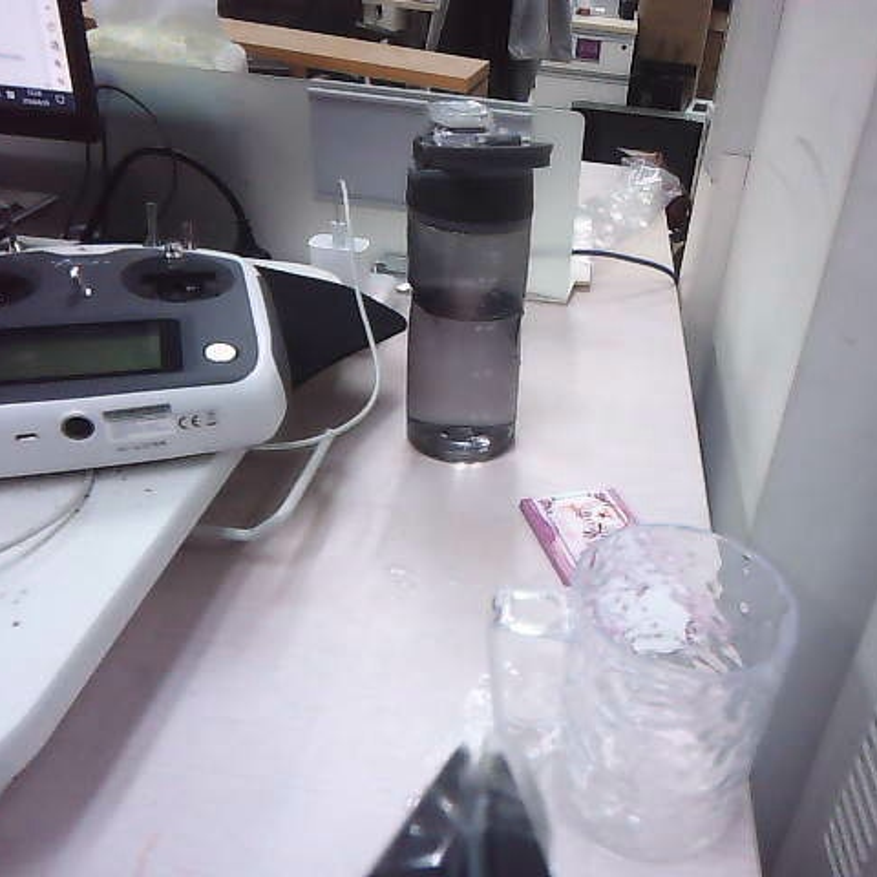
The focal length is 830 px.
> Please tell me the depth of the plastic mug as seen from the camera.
Roughly 26.3 centimetres.
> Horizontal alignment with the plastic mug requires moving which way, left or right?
Right.
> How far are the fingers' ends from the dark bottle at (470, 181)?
Roughly 39.0 centimetres.
